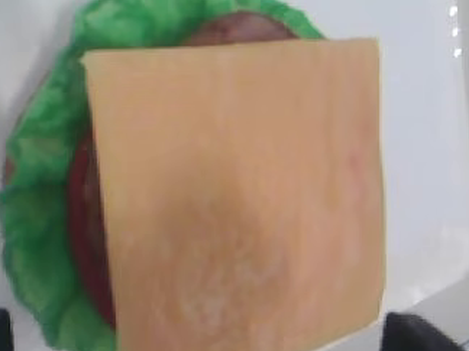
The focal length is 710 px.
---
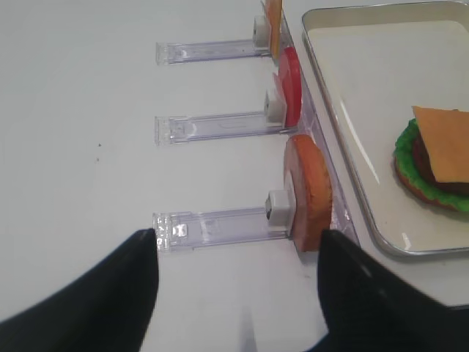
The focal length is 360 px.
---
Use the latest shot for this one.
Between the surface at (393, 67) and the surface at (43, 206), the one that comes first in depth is the surface at (43, 206).
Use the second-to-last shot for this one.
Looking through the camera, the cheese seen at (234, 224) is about 6.6 inches away.
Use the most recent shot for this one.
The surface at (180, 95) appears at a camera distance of 17.4 inches.
